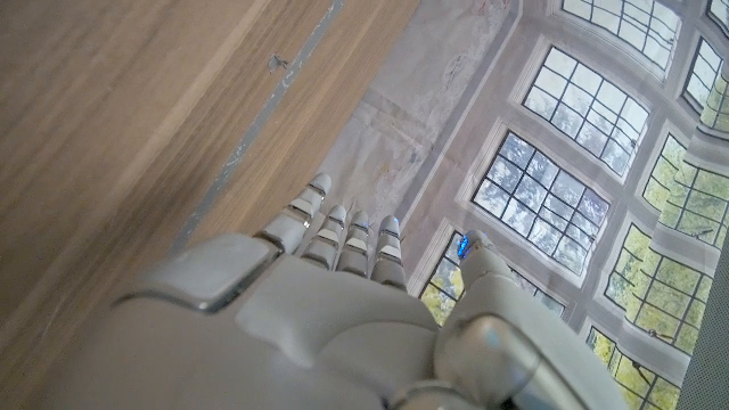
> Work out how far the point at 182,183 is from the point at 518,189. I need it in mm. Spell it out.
five hundred fifty-five millimetres
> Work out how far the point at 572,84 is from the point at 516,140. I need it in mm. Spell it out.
one hundred eighty-six millimetres
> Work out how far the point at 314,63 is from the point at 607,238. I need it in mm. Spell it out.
six hundred fifty-three millimetres
